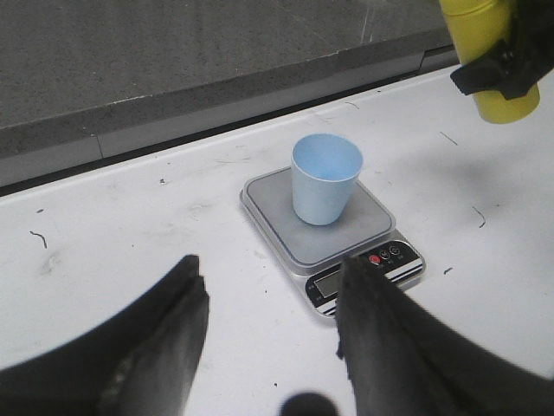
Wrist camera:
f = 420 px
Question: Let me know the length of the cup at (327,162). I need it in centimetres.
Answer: 10.0 centimetres

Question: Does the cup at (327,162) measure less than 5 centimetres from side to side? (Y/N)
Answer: N

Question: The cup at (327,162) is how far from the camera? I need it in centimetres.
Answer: 47.8 centimetres

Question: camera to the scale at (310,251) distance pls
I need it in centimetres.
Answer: 45.2 centimetres

